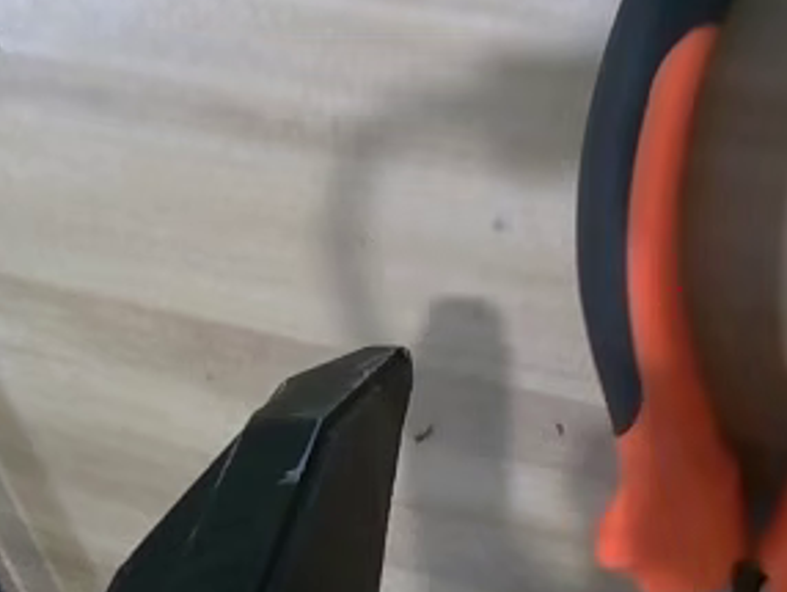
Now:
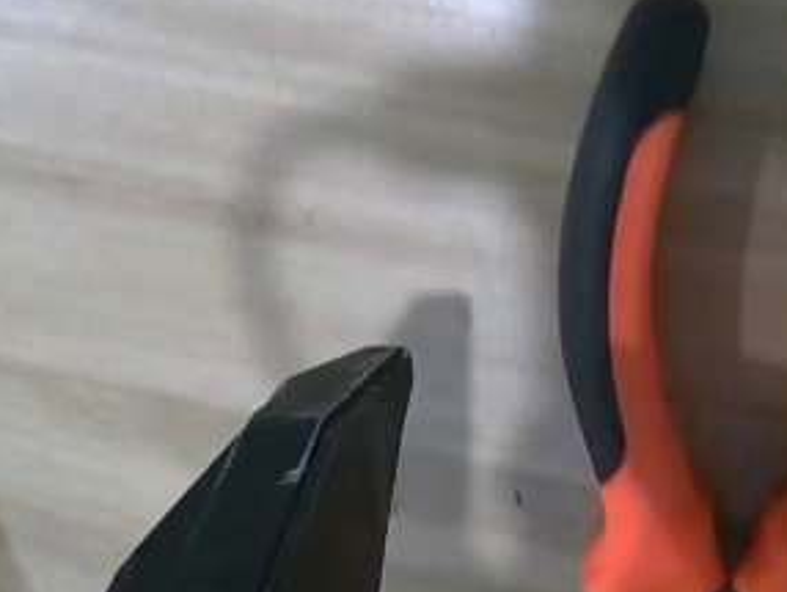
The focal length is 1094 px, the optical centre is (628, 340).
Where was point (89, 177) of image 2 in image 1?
[112, 89]
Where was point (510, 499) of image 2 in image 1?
[552, 429]
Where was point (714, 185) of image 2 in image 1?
[769, 77]
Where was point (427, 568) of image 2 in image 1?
[468, 506]
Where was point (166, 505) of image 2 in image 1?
[198, 434]
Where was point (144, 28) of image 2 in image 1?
out of view
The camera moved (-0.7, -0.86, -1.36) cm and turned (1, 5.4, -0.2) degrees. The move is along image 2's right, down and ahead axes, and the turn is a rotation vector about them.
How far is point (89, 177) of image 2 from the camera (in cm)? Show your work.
In image 1: (112, 89)
Lens distortion: small
Corrected for the turn = (112, 89) rotated by (-1, -5.4, 0.2) degrees = (-17, 95)
Parallax in x = -17 - 89 = -106 px
Pixels from centre = -17 - 628 = -645 px
Depth = (focal length · move right - pixels from centre · move ahead) / parallax = (1094 · (-0.7) - (-645) · (-1.36)) / (-106) = (-765.8 - 877.2) / (-106) = -1643 / (-106) = 15.5 cm
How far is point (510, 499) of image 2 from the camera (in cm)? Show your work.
In image 1: (552, 429)
Lens distortion: small
Corrected for the turn = (552, 429) rotated by (-1, -5.4, 0.2) degrees = (447, 449)
Parallax in x = 447 - 510 = -63 px
Pixels from centre = 447 - 628 = -181 px
Depth = (focal length · move right - pixels from centre · move ahead) / parallax = (1094 · (-0.7) - (-181) · (-1.36)) / (-63) = (-765.8 - 246.16) / (-63) = -1011.96 / (-63) = 16.1 cm
